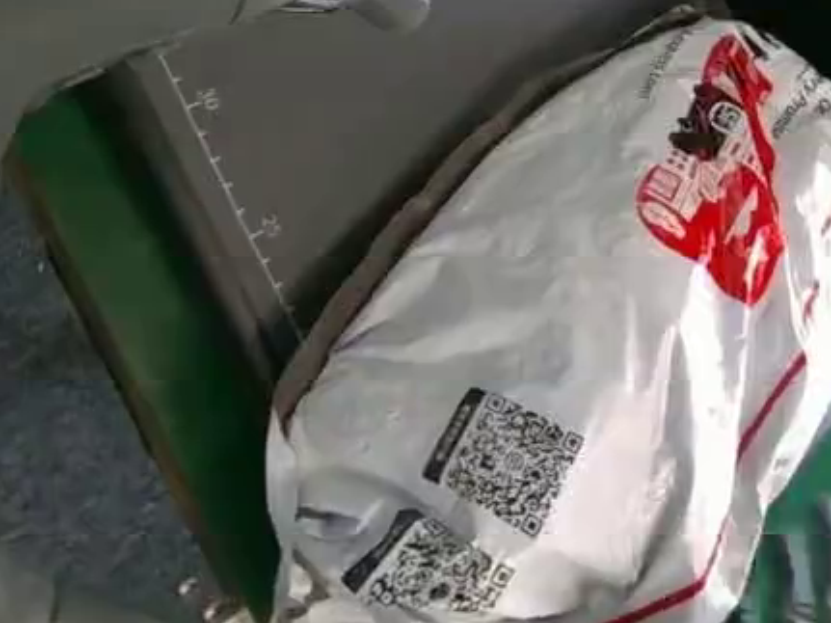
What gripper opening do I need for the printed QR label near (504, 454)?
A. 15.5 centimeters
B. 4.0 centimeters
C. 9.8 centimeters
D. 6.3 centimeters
B
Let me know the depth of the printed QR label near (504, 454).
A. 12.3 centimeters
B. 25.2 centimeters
B
